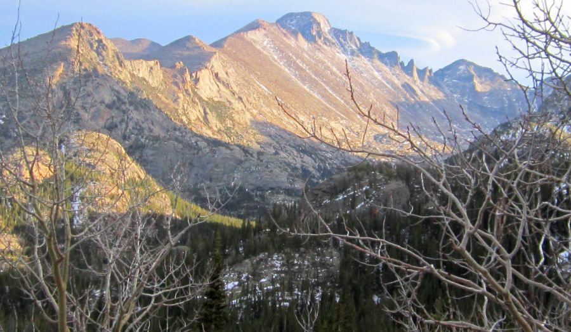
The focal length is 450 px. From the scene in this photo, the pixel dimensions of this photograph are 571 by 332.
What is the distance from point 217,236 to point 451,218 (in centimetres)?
2537

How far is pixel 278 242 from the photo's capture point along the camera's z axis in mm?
72625

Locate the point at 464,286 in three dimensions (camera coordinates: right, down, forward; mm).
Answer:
(1236, 834, 3129)

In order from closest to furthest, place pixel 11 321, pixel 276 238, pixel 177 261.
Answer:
pixel 11 321
pixel 177 261
pixel 276 238

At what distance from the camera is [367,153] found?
12.0ft

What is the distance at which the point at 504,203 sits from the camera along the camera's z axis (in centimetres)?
380

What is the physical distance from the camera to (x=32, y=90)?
5.10 m

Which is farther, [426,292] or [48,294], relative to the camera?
[426,292]

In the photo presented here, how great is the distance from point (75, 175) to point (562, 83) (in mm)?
5721

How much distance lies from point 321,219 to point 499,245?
52.8 inches

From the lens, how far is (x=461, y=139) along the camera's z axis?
5.55 m

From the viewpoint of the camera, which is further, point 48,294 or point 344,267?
point 344,267

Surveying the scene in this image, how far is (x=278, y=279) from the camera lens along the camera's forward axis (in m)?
64.0

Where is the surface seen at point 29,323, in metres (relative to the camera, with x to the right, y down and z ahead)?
(-25.20, 15.49, 44.53)

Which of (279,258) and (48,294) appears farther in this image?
(279,258)

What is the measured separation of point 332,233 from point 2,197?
3719 millimetres

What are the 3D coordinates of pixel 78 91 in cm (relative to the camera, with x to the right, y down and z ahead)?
(-248, -89, 541)

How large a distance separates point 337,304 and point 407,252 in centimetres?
3101

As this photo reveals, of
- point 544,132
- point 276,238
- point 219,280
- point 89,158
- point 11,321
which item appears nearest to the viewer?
point 544,132

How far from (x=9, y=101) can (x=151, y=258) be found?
129 inches

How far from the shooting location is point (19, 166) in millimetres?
5398

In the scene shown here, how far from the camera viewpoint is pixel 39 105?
16.9 feet

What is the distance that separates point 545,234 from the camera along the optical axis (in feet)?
13.8
